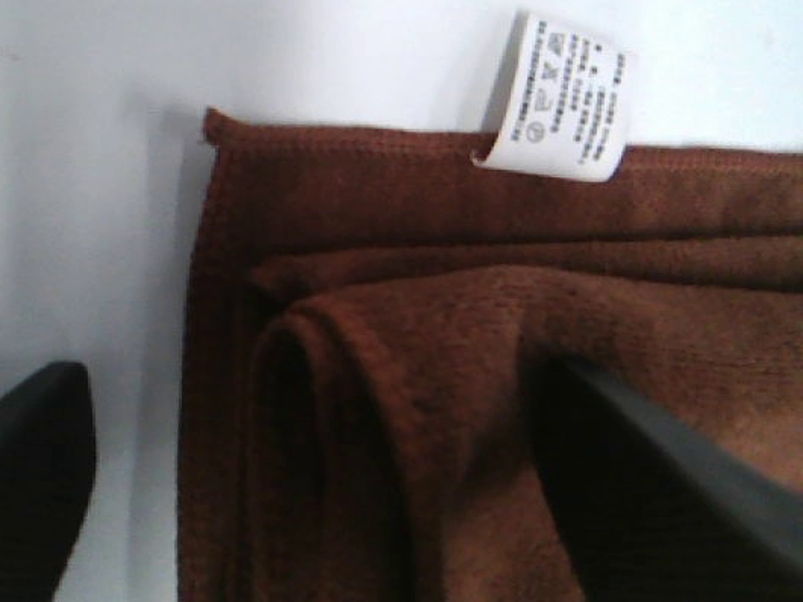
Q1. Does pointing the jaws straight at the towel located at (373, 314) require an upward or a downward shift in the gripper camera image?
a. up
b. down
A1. a

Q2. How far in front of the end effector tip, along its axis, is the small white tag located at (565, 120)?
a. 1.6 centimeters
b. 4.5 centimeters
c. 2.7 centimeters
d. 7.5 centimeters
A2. b

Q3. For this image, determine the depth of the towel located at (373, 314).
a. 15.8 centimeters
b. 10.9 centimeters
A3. b

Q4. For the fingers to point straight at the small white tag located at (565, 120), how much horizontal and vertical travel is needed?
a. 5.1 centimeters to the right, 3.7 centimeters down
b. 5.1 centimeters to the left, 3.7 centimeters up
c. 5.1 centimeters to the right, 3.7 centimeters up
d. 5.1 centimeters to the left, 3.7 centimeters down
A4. c

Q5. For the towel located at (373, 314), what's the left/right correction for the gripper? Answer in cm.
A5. 0.8 centimeters to the right.

